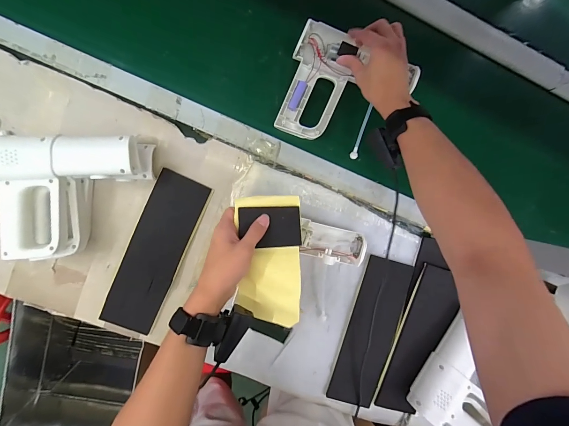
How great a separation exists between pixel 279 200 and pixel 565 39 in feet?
2.085

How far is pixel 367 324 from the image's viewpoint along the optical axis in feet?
1.957

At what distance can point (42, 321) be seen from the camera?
1.029m

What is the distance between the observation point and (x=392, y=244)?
56.3 cm

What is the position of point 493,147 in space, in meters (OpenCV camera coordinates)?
(0.470, -0.147, 0.648)

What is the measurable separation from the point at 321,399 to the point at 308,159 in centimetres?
47.6

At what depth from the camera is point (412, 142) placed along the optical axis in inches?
15.18

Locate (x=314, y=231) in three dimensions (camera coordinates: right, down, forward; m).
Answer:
(0.055, 0.034, 0.532)

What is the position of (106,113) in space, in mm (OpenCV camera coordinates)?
(-297, -166, 482)

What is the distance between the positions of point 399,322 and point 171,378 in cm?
44.2

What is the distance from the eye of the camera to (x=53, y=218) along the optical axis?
0.440 metres

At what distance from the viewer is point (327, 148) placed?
0.539 metres

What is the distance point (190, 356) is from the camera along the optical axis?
33.1 centimetres

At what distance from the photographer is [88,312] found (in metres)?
0.542

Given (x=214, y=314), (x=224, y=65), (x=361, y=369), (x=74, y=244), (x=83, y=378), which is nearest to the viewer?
(x=214, y=314)

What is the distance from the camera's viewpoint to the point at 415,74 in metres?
0.498

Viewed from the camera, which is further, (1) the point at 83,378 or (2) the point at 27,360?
(1) the point at 83,378

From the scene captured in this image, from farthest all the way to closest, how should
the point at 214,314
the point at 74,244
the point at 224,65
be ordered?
the point at 224,65 → the point at 74,244 → the point at 214,314

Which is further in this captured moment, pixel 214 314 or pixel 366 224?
pixel 366 224

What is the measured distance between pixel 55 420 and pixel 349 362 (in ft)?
4.149

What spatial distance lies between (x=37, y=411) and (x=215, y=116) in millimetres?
1328

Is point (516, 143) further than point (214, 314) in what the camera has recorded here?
Yes

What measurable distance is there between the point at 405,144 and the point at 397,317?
36.0 cm
